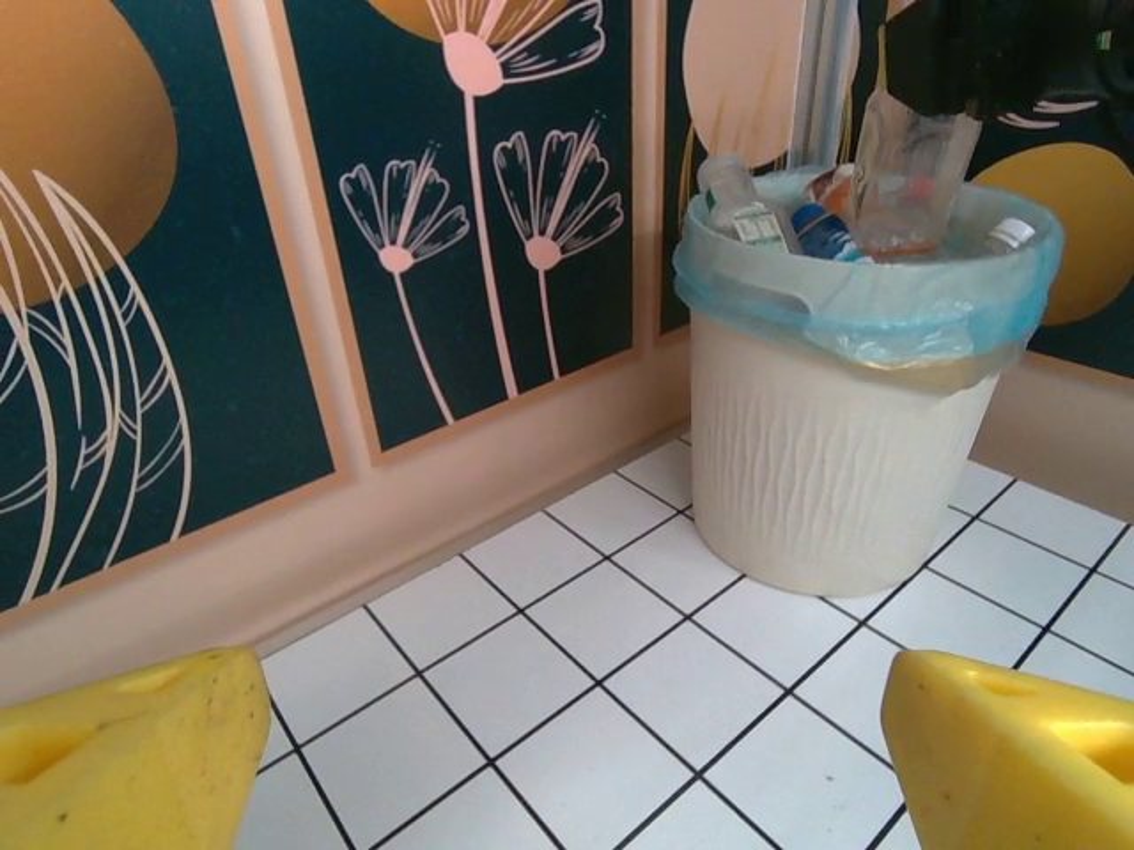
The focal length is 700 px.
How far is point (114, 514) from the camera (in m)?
0.495
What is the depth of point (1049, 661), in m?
0.528
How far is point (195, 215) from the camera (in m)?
0.457
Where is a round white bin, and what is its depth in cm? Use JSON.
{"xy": [828, 468], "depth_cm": 51.2}
